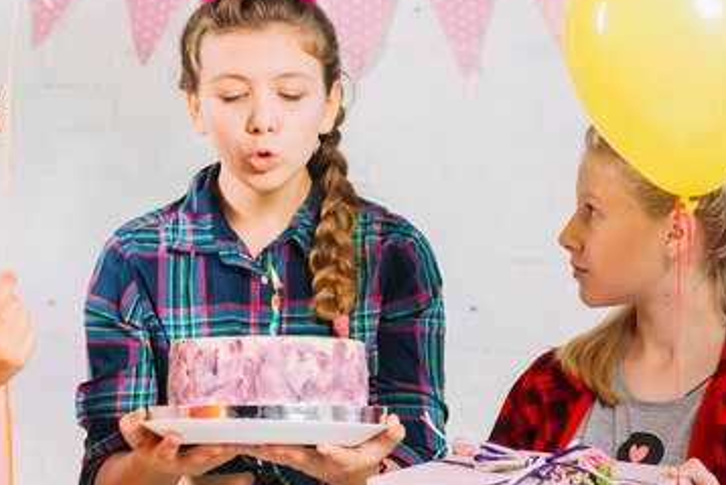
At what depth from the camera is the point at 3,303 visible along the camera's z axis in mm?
1937

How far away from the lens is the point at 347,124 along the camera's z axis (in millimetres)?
3338

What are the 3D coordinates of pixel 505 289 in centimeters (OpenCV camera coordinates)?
(28, 9, 338)

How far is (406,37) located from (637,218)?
1346 mm

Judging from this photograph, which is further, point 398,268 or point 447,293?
point 447,293

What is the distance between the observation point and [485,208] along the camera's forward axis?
3380 mm

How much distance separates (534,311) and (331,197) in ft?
4.35

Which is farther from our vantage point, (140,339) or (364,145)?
(364,145)

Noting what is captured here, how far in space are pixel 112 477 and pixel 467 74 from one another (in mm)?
1541

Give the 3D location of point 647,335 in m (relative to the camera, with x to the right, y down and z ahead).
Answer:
(0.35, 0.11, 2.08)

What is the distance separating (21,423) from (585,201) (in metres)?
1.61

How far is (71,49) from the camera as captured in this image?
3.31 metres

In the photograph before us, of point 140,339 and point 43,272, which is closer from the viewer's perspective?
point 140,339

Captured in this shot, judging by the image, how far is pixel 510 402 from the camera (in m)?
2.10

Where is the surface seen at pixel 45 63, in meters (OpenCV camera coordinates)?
(-0.62, -0.35, 3.31)

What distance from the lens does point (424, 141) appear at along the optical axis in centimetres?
336

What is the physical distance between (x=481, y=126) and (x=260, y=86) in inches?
52.6

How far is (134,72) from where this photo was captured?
10.9 feet

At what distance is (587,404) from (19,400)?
1.62 m

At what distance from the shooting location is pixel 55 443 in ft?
11.0

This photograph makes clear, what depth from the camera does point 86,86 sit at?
3.31m
